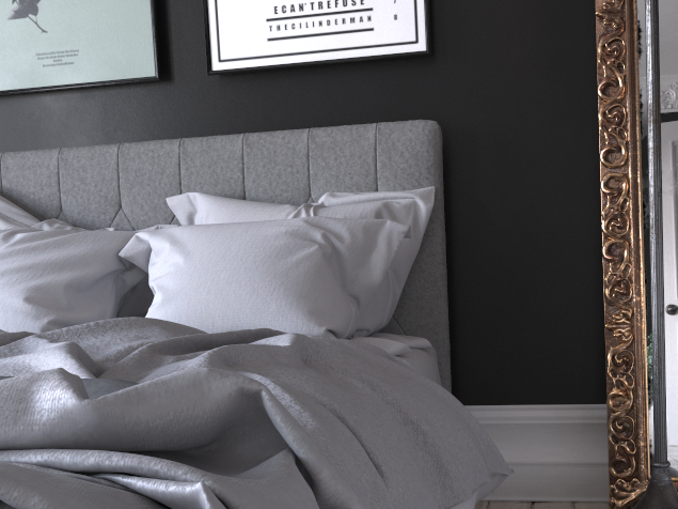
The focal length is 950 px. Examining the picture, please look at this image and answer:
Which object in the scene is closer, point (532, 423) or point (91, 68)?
point (532, 423)

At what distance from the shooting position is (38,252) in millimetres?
2919

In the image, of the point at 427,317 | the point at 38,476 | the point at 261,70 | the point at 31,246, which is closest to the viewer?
the point at 38,476

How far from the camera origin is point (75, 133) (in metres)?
3.57

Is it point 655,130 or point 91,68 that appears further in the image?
point 91,68

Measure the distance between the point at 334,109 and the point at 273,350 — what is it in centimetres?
154

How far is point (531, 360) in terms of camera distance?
126 inches

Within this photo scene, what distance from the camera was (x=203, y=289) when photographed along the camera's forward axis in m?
2.63

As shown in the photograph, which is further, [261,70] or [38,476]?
[261,70]

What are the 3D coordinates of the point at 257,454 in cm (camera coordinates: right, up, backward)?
(-10, -25, -115)

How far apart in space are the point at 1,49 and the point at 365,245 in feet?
5.56

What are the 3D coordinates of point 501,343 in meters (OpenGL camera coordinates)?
(0.56, -0.31, -3.22)

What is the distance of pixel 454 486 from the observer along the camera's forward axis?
2014mm

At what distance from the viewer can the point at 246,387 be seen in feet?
3.60

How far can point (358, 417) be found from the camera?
1.78 m

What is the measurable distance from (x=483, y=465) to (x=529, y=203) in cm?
126

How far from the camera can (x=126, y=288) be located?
3044mm

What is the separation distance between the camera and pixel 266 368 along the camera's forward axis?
1869mm

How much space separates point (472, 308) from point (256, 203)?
818 mm

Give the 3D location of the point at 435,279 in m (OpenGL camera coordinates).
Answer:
(0.32, -0.08, -3.12)

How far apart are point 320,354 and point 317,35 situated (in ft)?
4.97

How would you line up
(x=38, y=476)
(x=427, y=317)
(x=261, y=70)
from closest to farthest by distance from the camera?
(x=38, y=476), (x=427, y=317), (x=261, y=70)

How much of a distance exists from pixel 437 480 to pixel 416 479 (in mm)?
264
